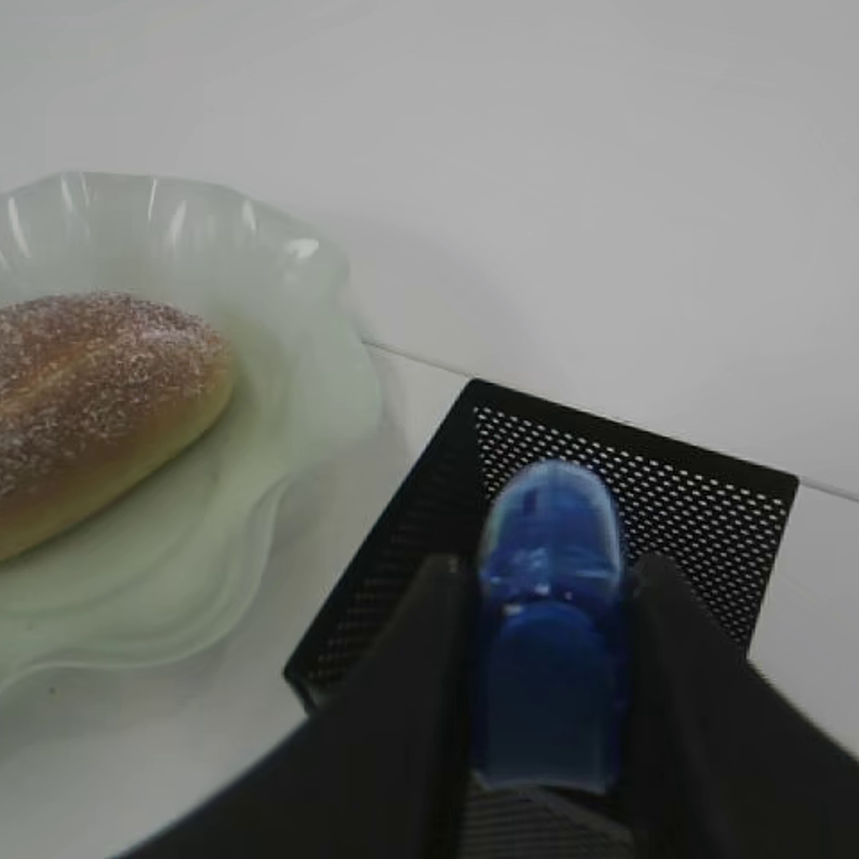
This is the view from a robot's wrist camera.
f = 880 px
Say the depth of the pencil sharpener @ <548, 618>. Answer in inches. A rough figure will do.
4in
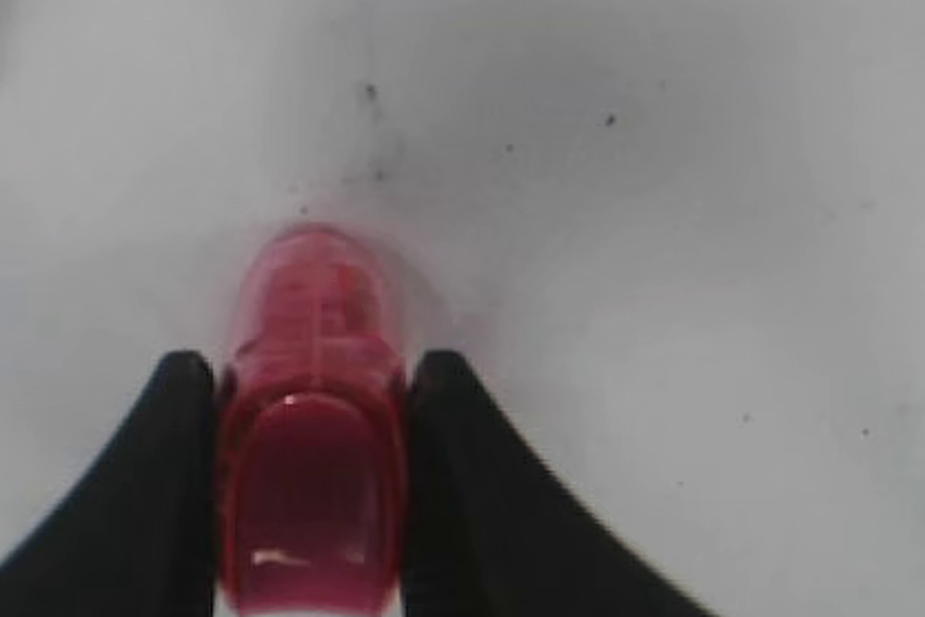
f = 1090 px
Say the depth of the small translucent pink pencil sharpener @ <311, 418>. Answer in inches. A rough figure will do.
4in
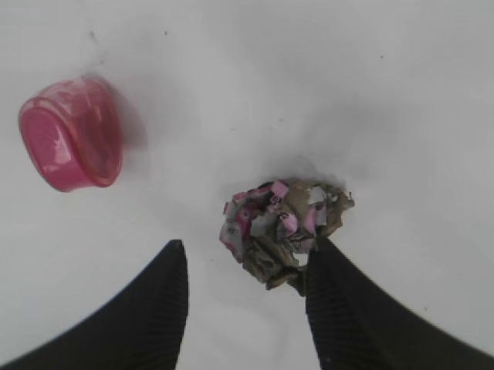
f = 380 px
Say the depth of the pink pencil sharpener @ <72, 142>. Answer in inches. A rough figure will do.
5in
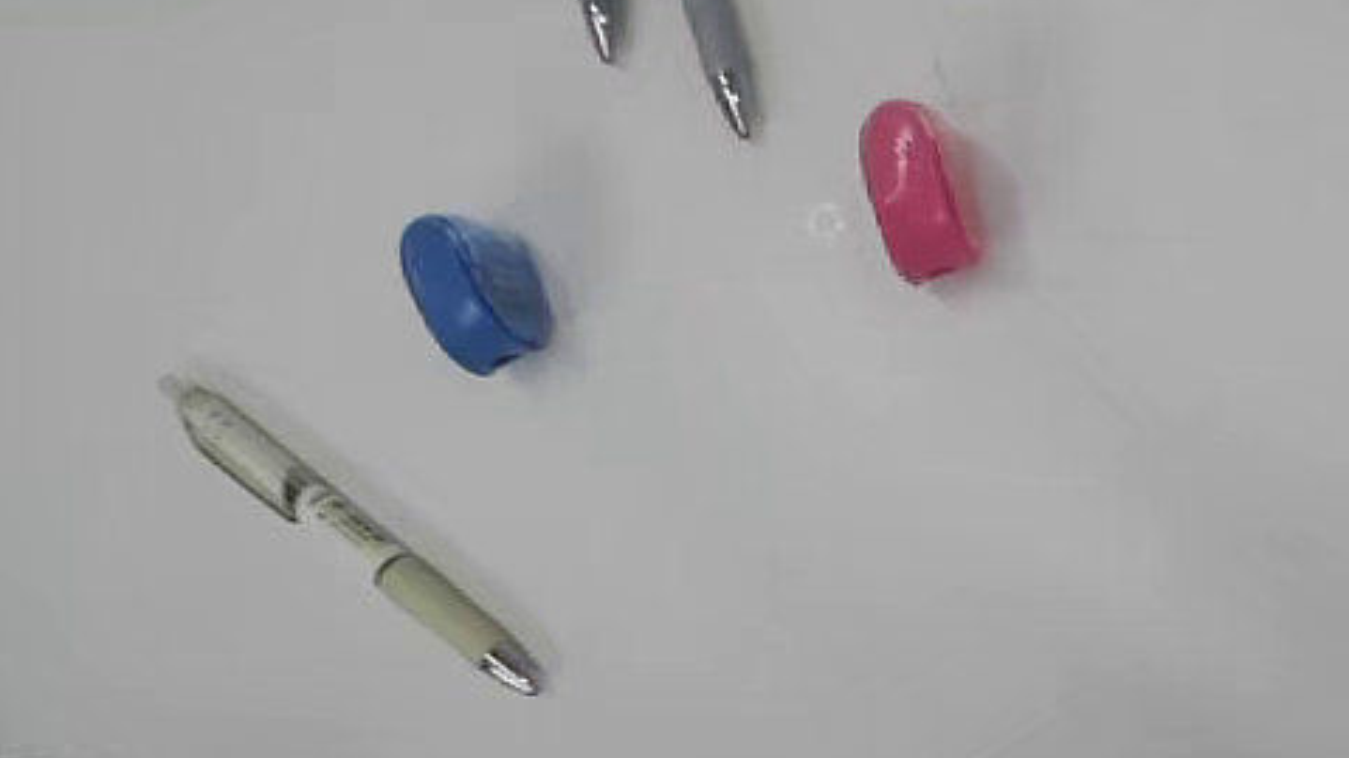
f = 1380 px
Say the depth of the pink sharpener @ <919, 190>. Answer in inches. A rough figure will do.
12in
